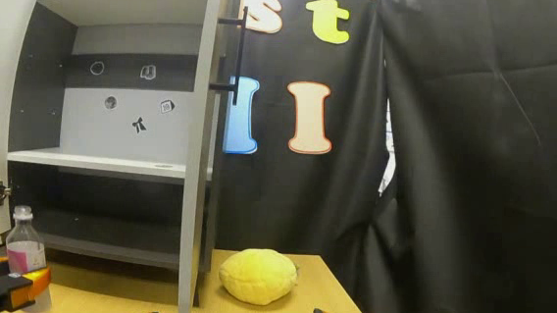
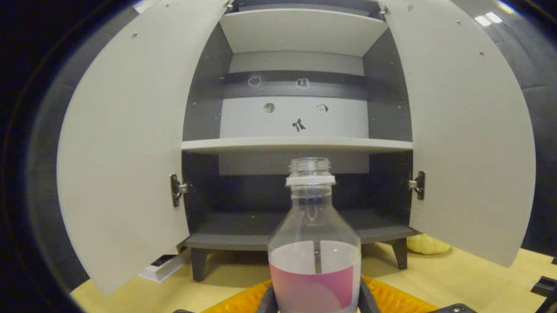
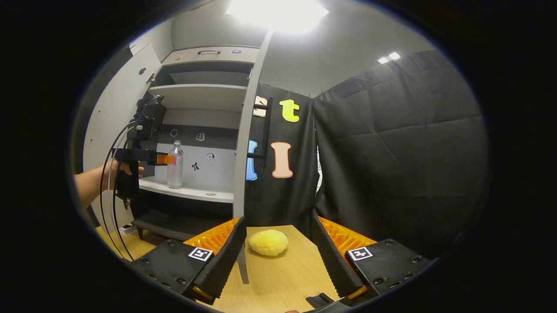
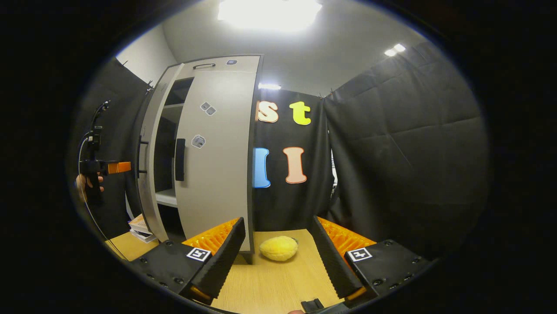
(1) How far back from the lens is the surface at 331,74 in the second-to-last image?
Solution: 1.332 metres
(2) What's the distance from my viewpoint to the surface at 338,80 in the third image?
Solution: 1.340 metres
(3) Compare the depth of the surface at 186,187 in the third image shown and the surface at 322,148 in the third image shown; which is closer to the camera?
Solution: The surface at 186,187 in the third image shown
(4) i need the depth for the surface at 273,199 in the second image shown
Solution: 0.553 metres
